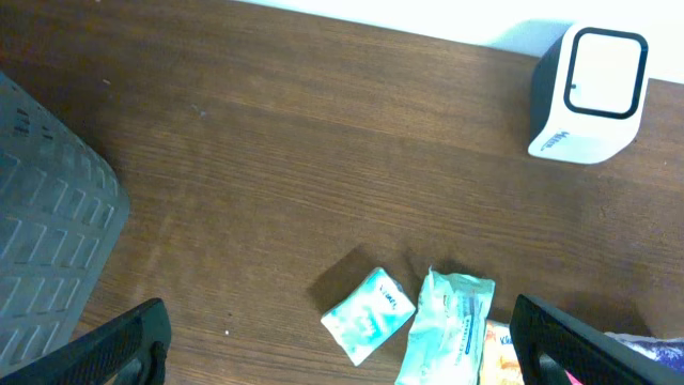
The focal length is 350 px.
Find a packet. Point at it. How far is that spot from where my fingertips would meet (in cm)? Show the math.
Where the fingertips would meet: pixel (338, 316), depth ≈ 9.5 cm
Packet: pixel (369, 316), depth ≈ 31.6 cm
Ahead = object depth - fingertip depth = 31.6 - 9.5 = 22.1 cm
Right of the fingertips ≈ 2.5 cm
Down from the fingertips ≈ 7.8 cm
Straight-line distance = √(ahead² + right² + down²) = √(22.1² + 2.5² + 7.8²) = 23.6 cm
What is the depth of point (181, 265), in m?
0.354
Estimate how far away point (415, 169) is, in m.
0.393
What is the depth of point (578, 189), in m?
0.392
